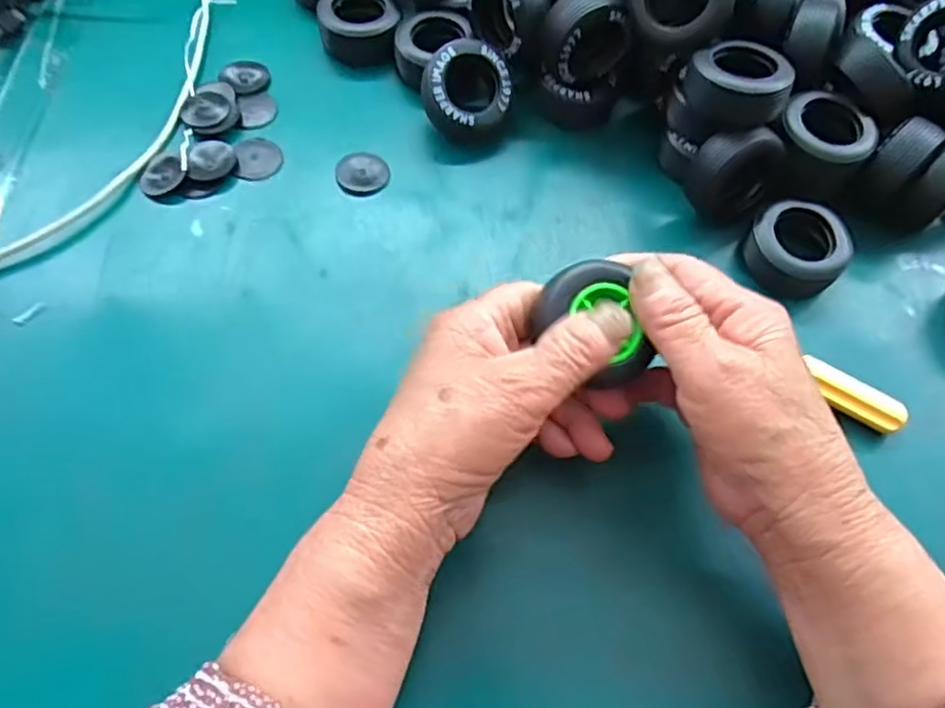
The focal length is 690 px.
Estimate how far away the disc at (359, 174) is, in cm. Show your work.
Opposite edges: (334, 174), (390, 174)
Real size ≈ 3.0 cm
Apparent size = 390 - 334 = 56 px
Depth = focal length × real size / apparent size = 690 × 3.0 / 56 = 37.0 cm
